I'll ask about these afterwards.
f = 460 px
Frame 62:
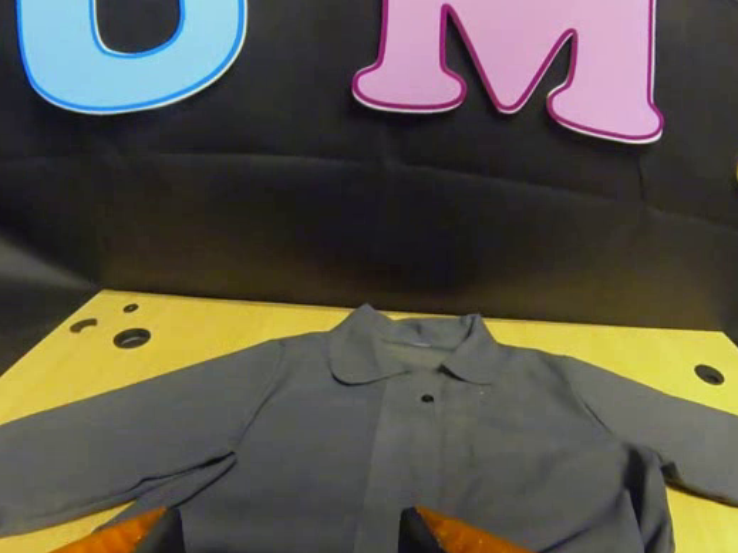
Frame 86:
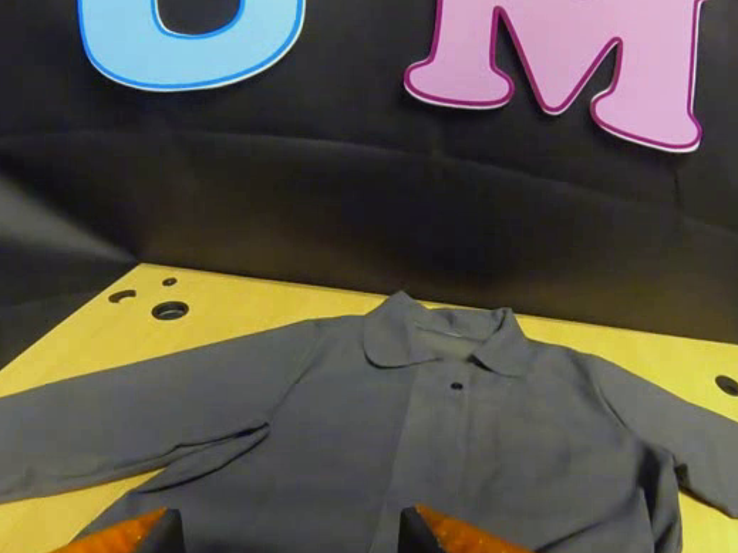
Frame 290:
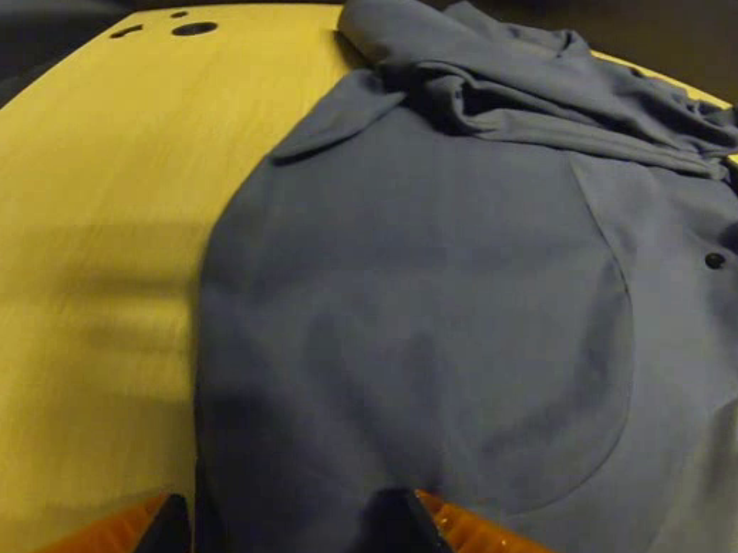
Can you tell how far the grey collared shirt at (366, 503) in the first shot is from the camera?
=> Around 0.333 m.
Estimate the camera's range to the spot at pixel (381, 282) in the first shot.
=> 0.625 m, roughly.
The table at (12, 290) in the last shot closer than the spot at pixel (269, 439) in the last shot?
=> nope
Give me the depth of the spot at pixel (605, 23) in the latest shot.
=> About 0.485 m from the camera.
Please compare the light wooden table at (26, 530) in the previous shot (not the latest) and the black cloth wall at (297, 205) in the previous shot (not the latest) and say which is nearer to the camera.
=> The light wooden table is the nearer one.
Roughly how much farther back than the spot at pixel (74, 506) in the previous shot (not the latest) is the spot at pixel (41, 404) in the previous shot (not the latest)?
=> By about 0.105 m.
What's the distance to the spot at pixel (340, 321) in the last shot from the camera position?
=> I'd say 0.185 m.
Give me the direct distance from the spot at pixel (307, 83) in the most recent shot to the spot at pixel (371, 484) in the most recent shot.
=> They're about 0.331 m apart.
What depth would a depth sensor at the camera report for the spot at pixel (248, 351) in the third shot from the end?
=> About 0.542 m.
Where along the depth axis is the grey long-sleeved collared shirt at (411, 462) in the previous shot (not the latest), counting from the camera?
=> 0.379 m from the camera.
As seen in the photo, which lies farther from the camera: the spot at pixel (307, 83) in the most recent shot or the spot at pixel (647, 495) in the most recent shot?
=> That would be the spot at pixel (307, 83) in the most recent shot.
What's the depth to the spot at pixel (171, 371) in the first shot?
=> The spot at pixel (171, 371) in the first shot sits about 0.493 m away.
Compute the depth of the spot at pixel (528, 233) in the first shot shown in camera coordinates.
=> I'd estimate 0.557 m.
